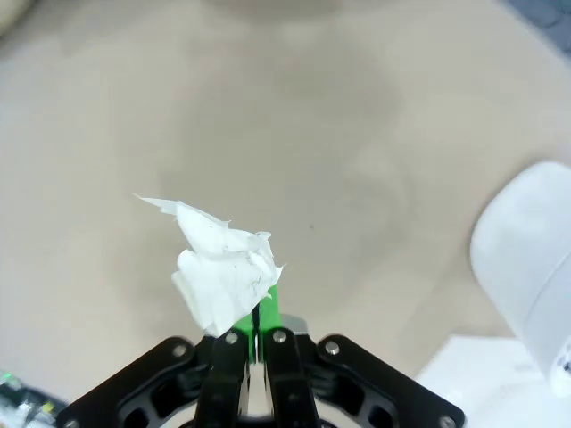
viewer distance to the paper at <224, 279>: 5 inches
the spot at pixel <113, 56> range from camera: 6 inches
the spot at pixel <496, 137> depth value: 8 inches
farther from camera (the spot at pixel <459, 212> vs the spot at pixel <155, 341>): The spot at pixel <155, 341>
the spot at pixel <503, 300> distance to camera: 8 inches
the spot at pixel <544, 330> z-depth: 6 inches
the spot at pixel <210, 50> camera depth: 7 inches
